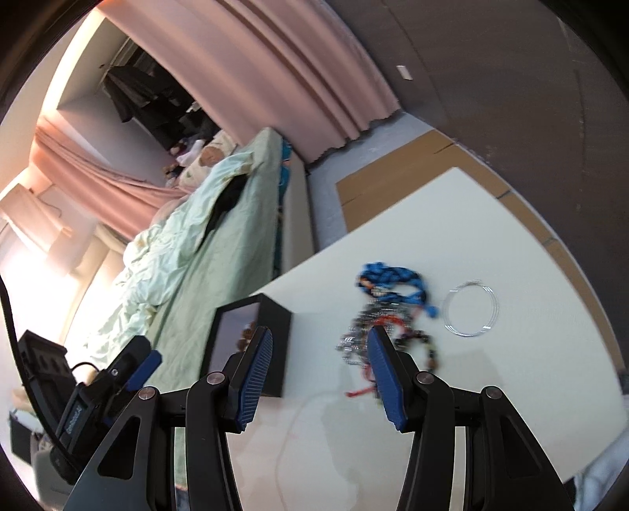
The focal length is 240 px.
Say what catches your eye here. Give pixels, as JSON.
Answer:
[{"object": "box", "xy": [275, 338]}, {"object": "thin silver wire bangle", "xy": [470, 313]}]

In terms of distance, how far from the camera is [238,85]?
111.0 centimetres

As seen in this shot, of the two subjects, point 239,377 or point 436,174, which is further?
point 436,174

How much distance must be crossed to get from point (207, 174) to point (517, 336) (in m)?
1.964

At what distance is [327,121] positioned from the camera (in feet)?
4.350

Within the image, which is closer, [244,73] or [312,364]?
[312,364]

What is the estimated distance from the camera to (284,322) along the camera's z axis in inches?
11.77

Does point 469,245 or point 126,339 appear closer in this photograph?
point 469,245

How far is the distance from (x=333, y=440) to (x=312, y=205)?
128.5cm

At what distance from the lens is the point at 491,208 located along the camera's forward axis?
20.7 centimetres

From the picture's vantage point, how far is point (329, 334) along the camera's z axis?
26.5 centimetres

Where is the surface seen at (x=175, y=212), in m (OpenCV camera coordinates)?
(-0.802, -0.327, 1.163)

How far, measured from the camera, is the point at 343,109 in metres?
1.291

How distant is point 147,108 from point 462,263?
2384 millimetres

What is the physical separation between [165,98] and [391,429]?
269.0 cm

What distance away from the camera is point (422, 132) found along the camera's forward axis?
1110 mm

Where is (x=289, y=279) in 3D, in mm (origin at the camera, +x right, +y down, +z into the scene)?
(-43, 13, 363)

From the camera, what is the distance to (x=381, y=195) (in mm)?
1041
